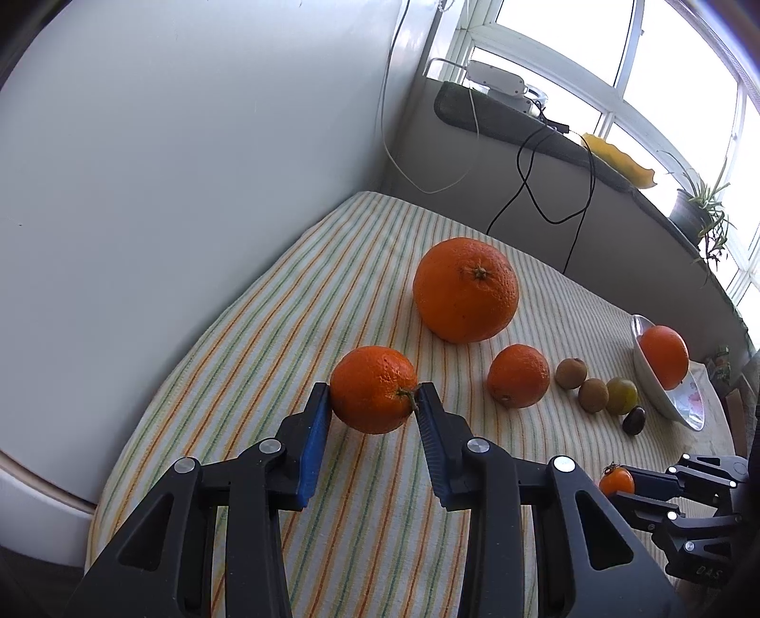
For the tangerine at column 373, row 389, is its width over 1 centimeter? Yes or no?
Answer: yes
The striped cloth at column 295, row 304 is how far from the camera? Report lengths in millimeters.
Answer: 176 millimeters
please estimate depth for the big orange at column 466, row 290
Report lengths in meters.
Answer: 0.164 meters
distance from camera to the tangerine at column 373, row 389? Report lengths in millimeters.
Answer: 104 millimeters
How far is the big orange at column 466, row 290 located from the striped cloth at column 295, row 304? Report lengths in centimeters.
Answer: 10.4 centimeters
